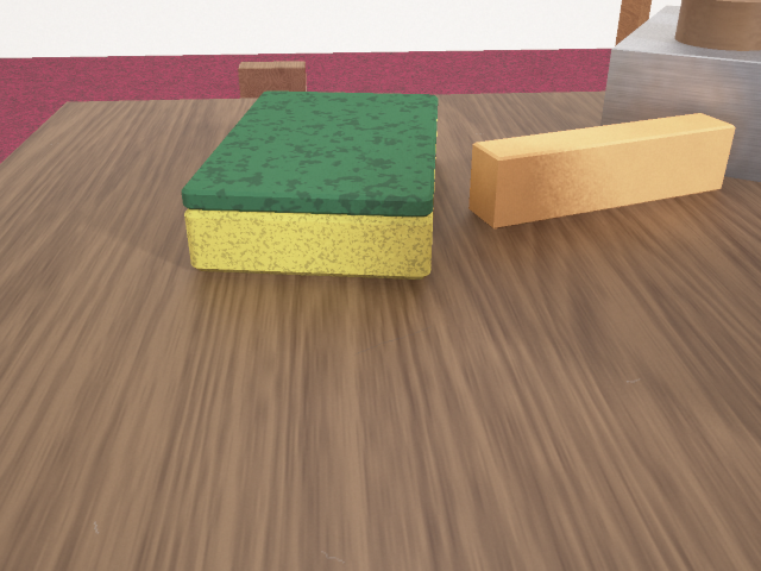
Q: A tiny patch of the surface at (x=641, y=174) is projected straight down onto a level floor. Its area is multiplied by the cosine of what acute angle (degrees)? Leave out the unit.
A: 90
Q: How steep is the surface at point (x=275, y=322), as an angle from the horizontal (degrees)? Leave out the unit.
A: 0
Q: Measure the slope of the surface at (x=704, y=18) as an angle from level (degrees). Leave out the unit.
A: 90
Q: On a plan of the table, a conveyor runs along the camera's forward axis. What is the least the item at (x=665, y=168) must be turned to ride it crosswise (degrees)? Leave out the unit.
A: 22
